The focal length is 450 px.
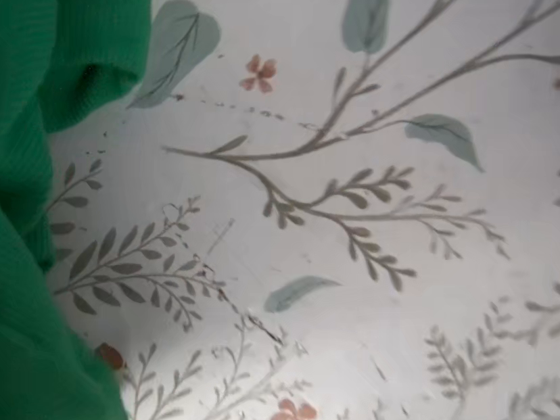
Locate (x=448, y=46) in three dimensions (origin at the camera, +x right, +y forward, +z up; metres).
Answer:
(0.047, 0.161, 0.045)

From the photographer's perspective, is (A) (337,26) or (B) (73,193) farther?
(A) (337,26)

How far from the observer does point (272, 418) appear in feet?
0.472

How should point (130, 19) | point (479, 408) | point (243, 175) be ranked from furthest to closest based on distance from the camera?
point (479, 408), point (243, 175), point (130, 19)

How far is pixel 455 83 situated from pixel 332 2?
0.145 feet

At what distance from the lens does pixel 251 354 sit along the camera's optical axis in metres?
0.142

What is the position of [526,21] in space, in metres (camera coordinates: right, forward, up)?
(0.069, 0.169, 0.051)

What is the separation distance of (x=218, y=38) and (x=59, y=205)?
0.066m

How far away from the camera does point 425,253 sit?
159mm

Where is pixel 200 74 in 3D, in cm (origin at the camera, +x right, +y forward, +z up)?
(-2.5, 13.8, 3.8)

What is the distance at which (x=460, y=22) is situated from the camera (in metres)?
0.162

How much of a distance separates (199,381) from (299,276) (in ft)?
0.143

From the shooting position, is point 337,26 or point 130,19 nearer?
point 130,19

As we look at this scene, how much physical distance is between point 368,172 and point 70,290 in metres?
0.097

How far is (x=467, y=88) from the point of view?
0.535 feet

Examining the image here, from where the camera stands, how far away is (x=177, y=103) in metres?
0.135

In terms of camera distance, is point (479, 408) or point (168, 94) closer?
point (168, 94)

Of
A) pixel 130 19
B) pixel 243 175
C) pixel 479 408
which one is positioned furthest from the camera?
pixel 479 408

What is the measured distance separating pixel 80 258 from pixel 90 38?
0.057 meters

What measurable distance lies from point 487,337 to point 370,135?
0.234 ft

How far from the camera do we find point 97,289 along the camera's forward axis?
12.7 centimetres

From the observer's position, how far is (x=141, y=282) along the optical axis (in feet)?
0.430

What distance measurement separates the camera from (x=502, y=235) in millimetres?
167
